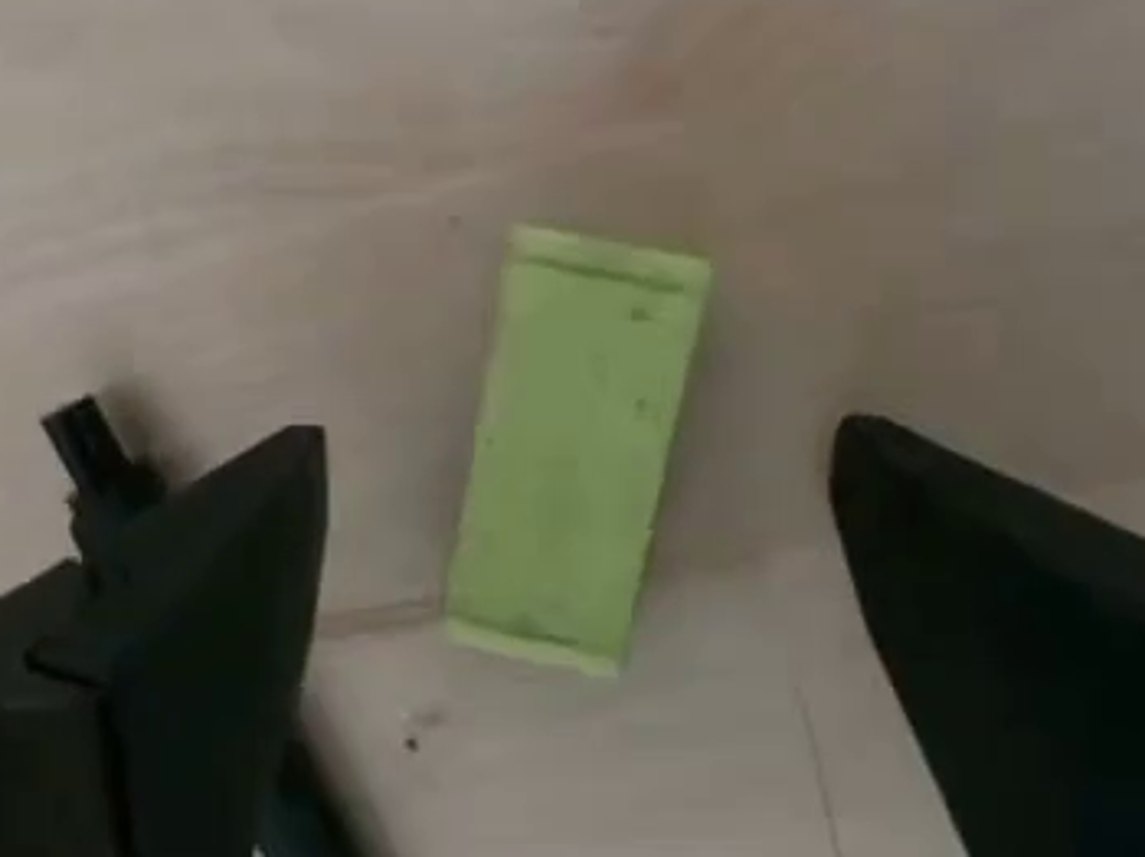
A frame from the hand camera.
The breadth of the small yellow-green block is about 2.0 cm.
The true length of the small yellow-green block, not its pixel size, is 4.6 cm.
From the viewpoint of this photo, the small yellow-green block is 11.1 cm away.
